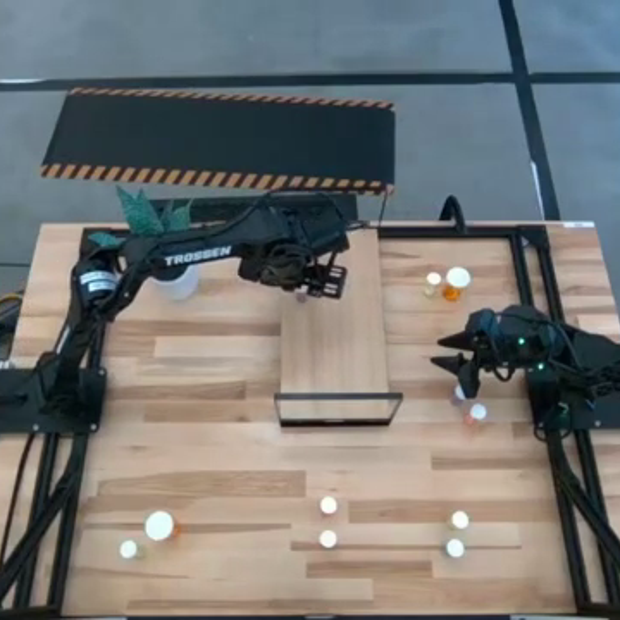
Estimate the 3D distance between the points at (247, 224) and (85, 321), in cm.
25.8
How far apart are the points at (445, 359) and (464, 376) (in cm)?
8.1
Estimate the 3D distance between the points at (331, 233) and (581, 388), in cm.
48.3
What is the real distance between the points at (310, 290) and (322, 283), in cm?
4.0
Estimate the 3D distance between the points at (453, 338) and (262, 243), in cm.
45.7
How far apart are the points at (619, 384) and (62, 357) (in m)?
0.873
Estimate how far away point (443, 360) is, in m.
0.985
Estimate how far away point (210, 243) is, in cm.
74.4
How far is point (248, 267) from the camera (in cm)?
95.3
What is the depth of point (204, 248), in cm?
73.7
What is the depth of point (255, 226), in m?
0.766
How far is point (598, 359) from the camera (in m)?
0.837
